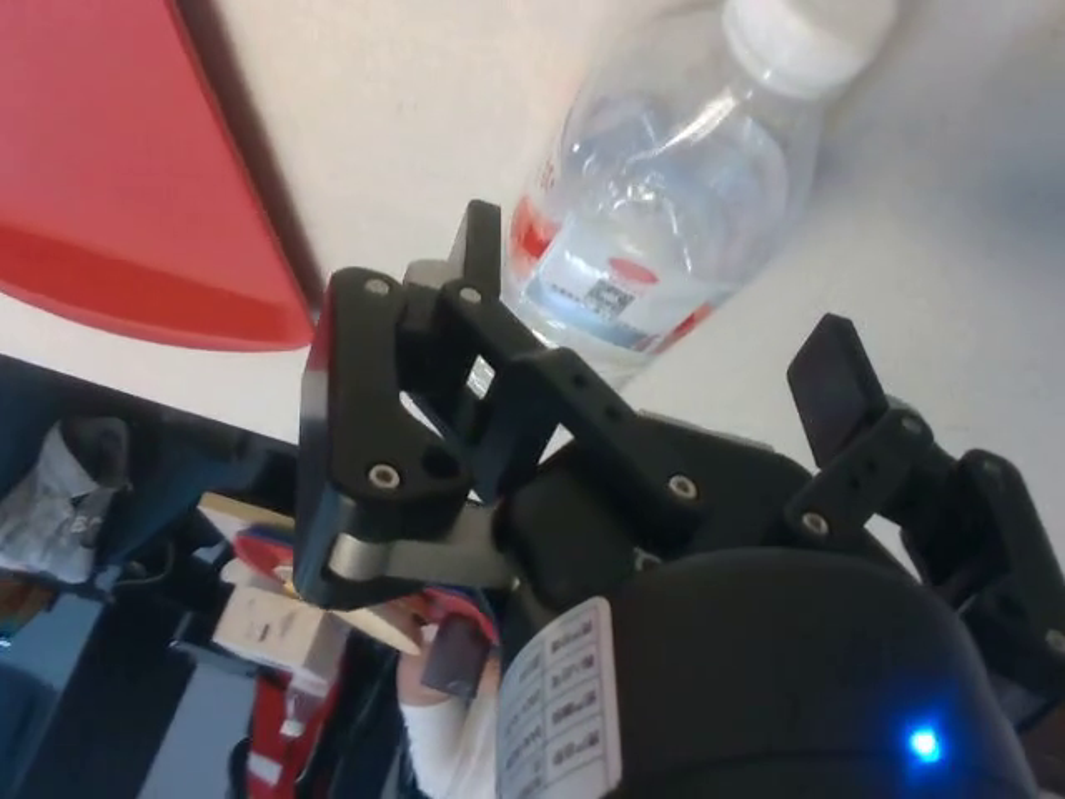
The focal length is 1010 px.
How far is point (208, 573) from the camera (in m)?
3.66
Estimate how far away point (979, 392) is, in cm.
37.6
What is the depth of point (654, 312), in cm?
27.7
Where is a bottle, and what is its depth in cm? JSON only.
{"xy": [683, 185], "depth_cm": 23.8}
